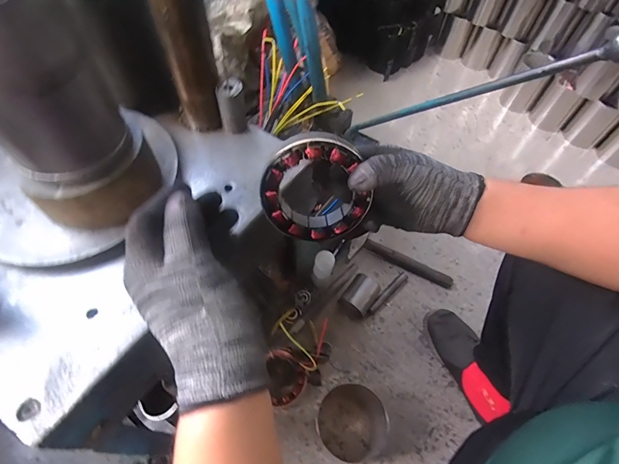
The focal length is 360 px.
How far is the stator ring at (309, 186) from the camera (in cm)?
38.4
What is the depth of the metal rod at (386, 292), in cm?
90.0
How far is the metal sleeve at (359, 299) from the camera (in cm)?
86.0
